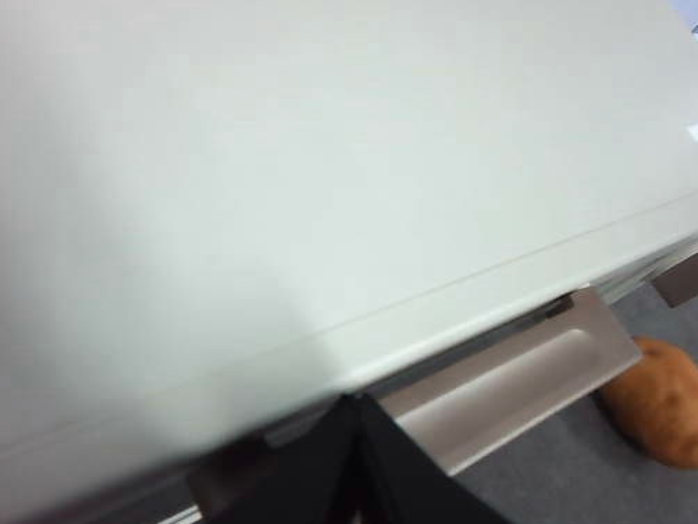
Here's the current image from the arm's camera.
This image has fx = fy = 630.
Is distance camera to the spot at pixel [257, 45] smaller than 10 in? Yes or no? yes
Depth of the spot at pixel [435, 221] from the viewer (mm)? roughly 159 mm
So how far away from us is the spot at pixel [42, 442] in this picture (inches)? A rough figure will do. roughly 4 in
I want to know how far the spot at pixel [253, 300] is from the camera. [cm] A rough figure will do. roughly 13 cm
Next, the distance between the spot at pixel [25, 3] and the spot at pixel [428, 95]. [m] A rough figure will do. roughly 0.10 m
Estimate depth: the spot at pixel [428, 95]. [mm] roughly 181 mm
